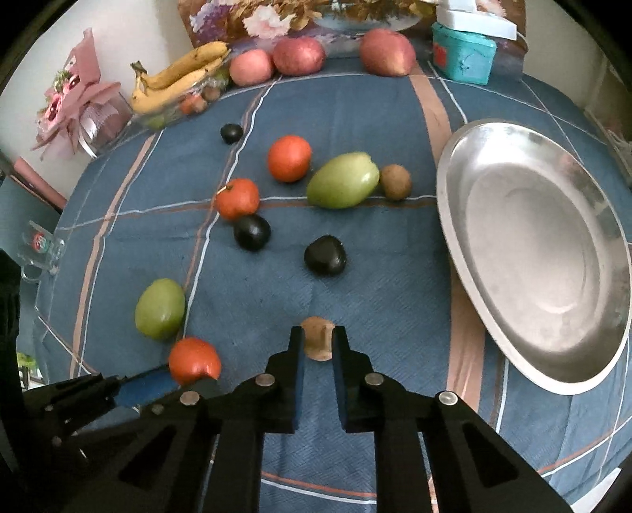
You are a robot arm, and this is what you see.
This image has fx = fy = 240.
Input: Work out how far point 452,255 is from the camera's viewpoint.
Output: The depth is 11.8 cm.
Input: point 219,89 vs point 394,132, which is further away
Output: It would be point 219,89.
Input: Judging from the image, how far is point 394,132 from point 452,255?
Output: That's roughly 14.2 cm.
